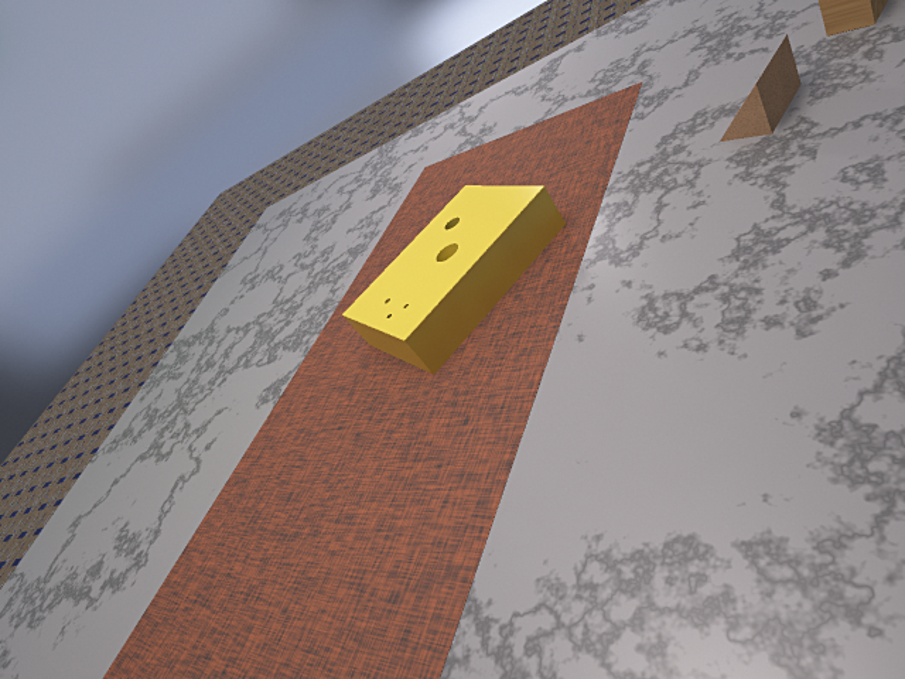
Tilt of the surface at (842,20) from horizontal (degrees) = 90
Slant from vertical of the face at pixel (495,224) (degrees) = 90
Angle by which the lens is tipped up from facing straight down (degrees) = 58
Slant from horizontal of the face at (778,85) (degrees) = 90
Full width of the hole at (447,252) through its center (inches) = 0.9
